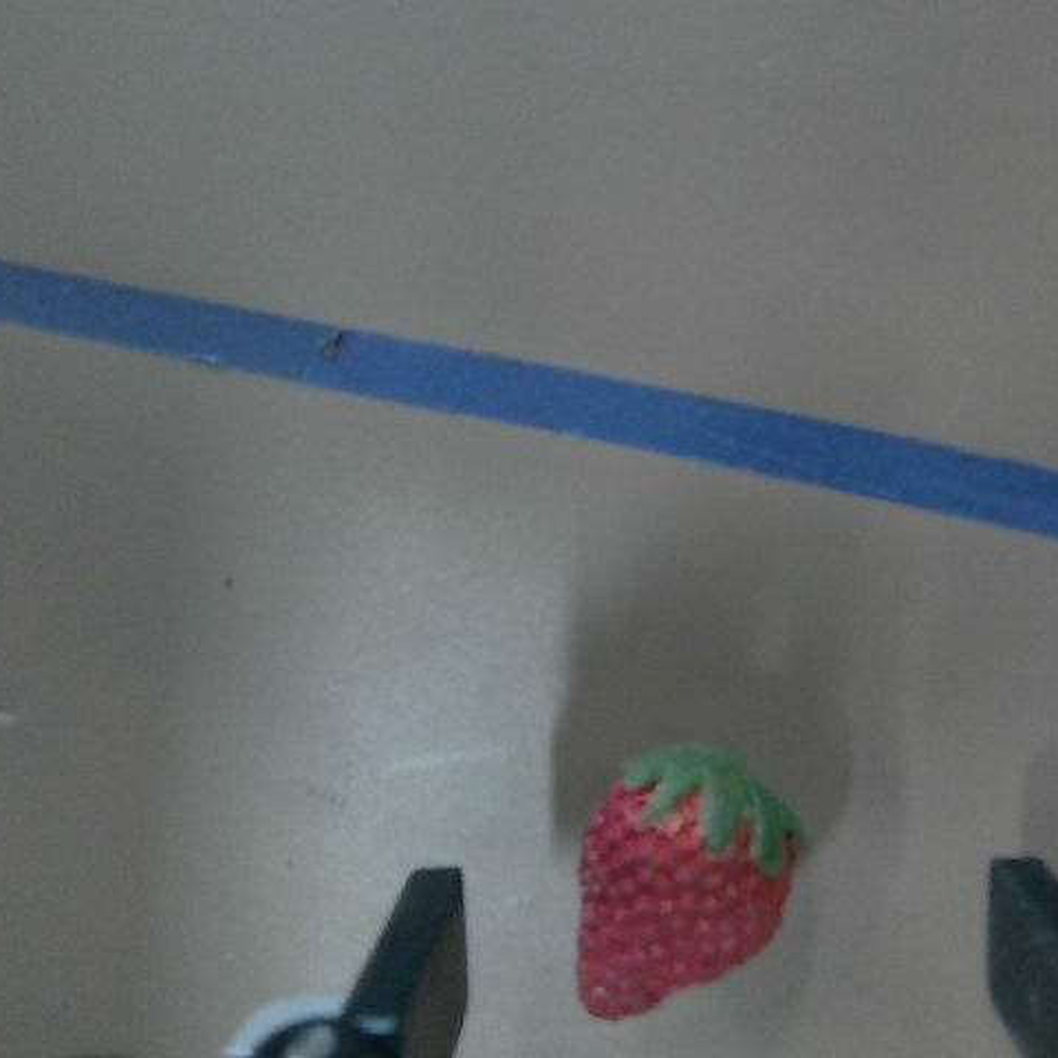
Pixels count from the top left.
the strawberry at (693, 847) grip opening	2.9 centimeters
